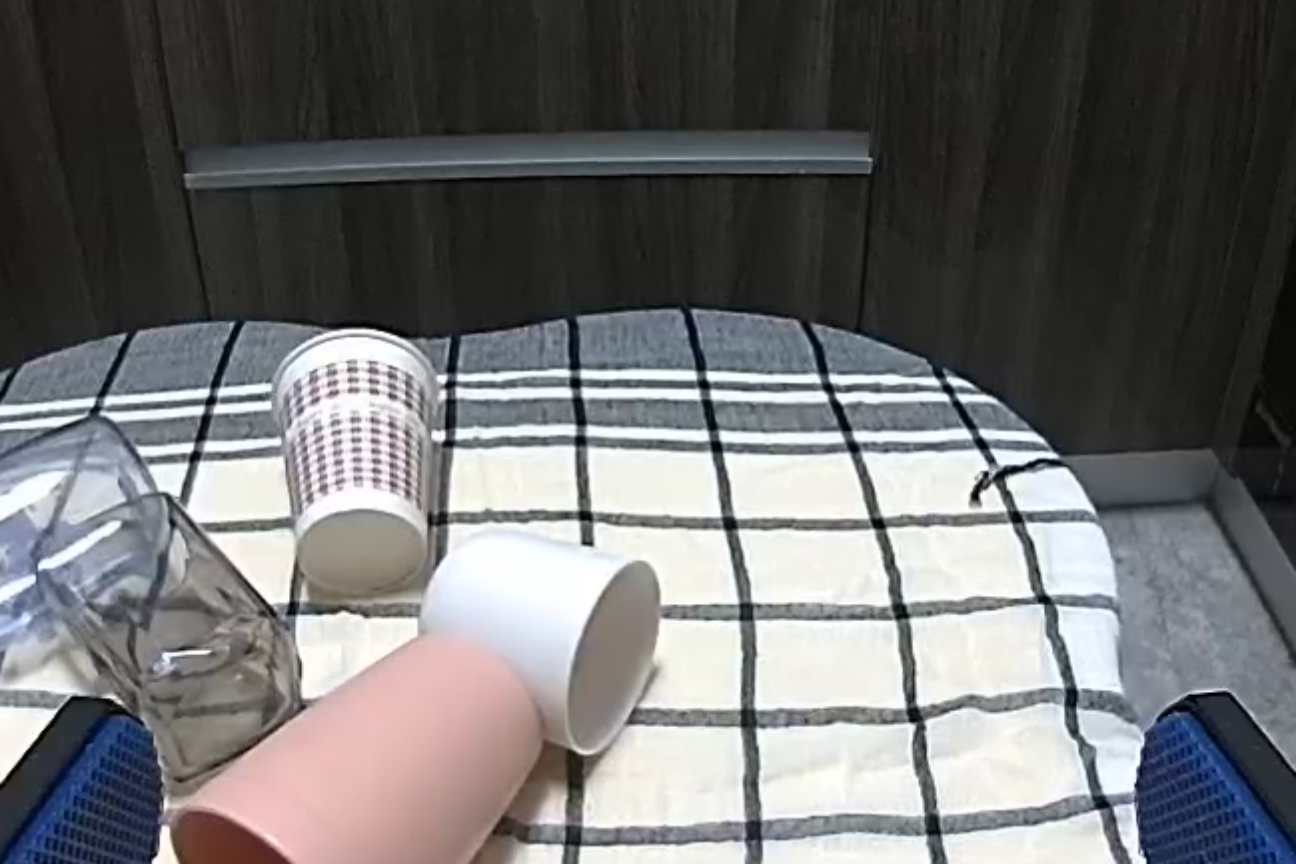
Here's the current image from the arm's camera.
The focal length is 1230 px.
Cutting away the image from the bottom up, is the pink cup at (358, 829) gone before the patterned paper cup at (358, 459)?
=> yes
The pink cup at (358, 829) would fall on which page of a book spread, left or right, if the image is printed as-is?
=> left
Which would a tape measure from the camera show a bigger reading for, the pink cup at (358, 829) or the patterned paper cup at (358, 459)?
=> the patterned paper cup
